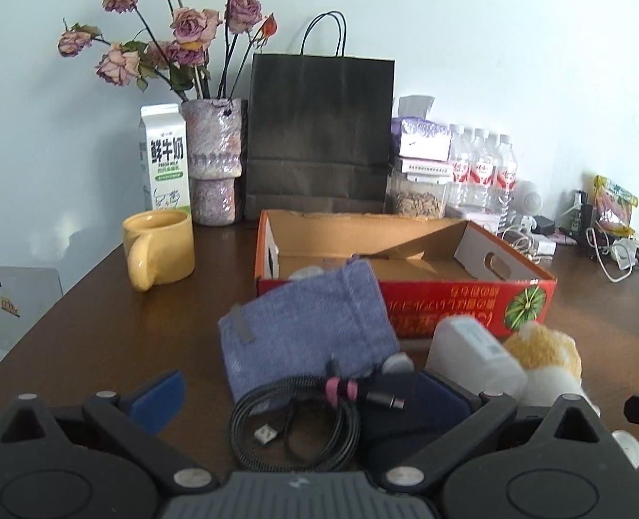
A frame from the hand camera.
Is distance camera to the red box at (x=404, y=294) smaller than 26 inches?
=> Yes.
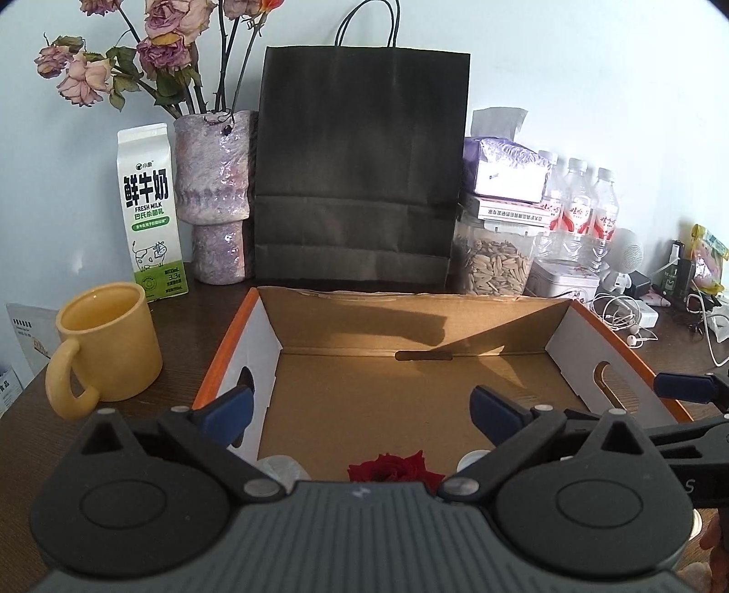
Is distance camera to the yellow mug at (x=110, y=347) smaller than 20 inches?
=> Yes.
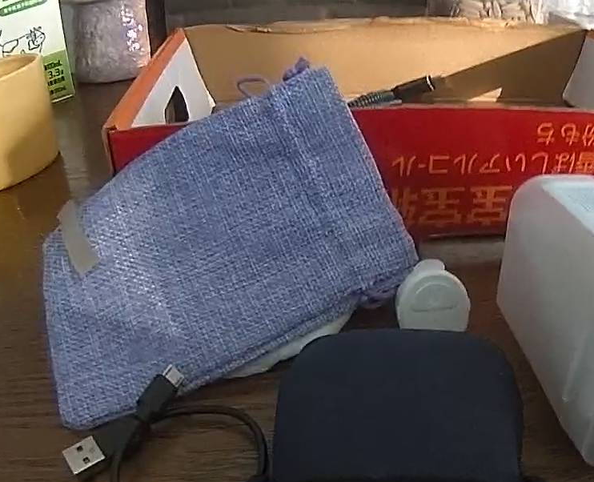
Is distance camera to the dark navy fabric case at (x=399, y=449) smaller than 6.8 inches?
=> Yes.
